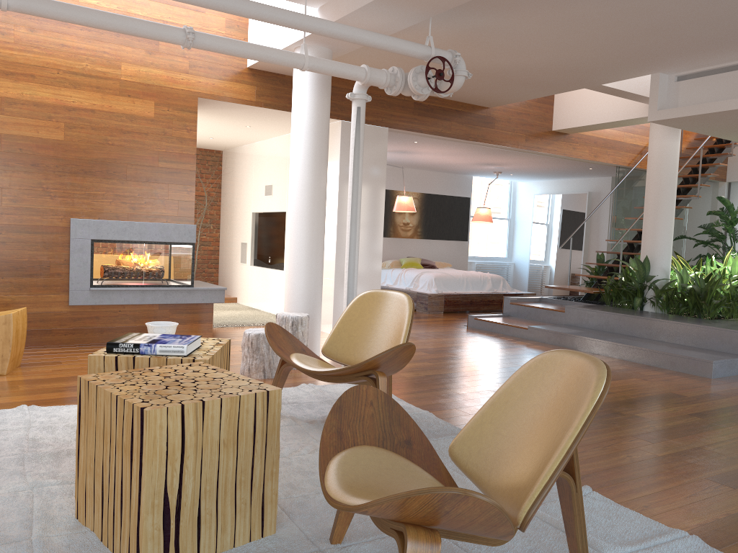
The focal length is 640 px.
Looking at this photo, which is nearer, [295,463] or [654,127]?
[295,463]

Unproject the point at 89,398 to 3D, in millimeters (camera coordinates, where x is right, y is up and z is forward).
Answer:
(-957, -417, 2183)

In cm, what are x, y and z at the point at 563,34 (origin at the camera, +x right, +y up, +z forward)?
(152, 189, 499)

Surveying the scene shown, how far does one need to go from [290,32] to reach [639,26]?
273 cm

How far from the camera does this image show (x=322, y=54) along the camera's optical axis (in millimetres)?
5333

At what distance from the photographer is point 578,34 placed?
4.98m

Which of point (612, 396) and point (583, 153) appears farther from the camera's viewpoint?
point (583, 153)

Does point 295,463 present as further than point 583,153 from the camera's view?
No

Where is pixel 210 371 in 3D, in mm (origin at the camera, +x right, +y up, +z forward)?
(-599, -362, 2421)

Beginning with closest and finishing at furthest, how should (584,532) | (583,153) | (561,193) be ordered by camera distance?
1. (584,532)
2. (583,153)
3. (561,193)

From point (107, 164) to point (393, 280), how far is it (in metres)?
5.68

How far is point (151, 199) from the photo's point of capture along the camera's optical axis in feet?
18.8

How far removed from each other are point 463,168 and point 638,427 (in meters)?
7.99

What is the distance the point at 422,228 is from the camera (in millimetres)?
11870

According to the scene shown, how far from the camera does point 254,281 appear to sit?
8.64 m

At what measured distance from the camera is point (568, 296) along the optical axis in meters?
8.89

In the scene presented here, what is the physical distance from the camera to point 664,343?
631 centimetres

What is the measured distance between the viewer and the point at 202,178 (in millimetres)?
9596

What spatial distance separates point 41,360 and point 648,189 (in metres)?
6.37

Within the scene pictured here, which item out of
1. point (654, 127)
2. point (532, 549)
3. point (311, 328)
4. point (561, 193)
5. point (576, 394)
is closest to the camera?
point (576, 394)

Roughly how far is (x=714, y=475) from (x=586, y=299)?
18.2 ft

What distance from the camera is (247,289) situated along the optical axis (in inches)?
349

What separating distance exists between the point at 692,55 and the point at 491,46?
1690 mm
